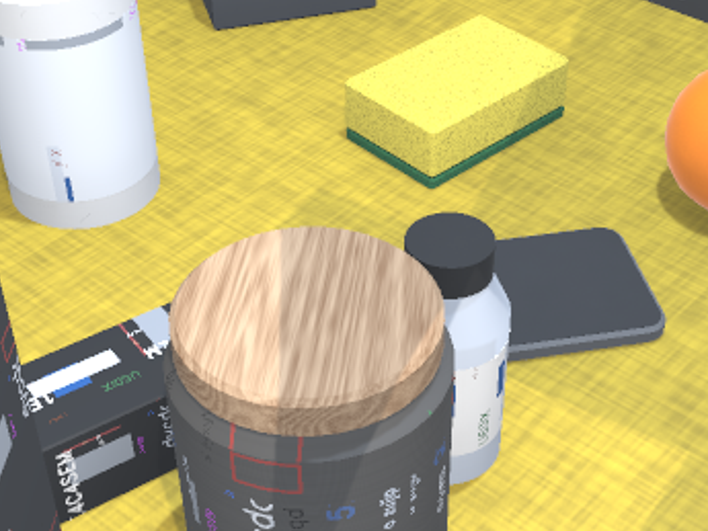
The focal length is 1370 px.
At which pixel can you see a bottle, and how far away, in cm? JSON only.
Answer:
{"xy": [60, 52], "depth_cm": 56.1}

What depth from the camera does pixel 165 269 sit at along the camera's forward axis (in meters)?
0.593

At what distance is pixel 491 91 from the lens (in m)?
0.639

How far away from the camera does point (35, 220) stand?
0.620 meters

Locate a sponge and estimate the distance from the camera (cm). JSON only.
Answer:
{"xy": [456, 99], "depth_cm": 63.4}

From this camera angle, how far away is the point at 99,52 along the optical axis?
569 millimetres

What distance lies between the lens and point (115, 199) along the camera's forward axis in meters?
0.613

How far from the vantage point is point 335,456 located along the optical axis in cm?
38.2

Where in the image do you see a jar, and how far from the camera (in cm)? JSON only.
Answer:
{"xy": [312, 429], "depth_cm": 37.8}

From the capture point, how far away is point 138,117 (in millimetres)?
604

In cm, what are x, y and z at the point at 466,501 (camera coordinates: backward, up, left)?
(-48.7, -8.5, -4.1)

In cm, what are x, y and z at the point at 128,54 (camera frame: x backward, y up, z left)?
(-58.3, 8.8, 9.5)

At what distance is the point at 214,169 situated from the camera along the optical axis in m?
0.651
